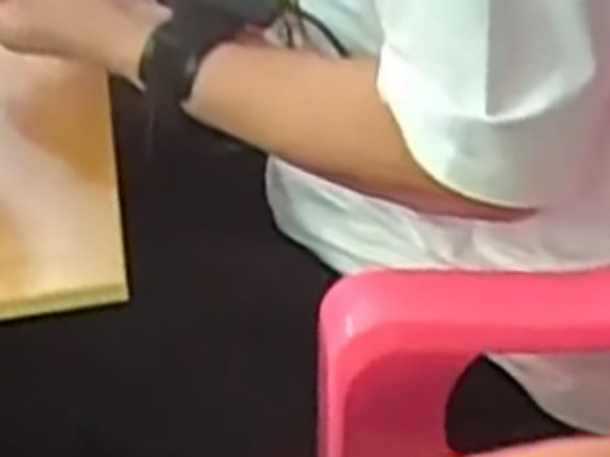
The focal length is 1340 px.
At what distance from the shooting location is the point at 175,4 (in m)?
0.771

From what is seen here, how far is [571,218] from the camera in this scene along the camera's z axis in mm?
735

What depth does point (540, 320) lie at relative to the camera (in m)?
0.710

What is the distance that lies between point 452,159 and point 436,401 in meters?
0.139

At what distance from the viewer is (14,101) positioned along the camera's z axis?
81.1cm

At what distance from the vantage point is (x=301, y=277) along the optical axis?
0.870m

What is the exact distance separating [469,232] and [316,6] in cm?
15.9

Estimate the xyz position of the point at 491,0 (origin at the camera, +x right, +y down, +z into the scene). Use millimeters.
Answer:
(90, -109, 640)

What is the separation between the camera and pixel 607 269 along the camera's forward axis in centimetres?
75.8

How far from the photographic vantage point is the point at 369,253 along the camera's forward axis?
2.696ft

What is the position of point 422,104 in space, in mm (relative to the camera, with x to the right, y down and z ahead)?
(65, -68, 733)

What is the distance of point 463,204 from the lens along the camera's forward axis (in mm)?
702

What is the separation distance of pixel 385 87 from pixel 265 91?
0.066 m

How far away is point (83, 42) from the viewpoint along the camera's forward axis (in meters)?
0.797

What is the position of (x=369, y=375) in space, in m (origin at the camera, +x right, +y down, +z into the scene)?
(0.034, 0.078, 0.708)

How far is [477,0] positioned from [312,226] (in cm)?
25.6

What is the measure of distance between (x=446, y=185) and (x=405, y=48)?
7.6 centimetres
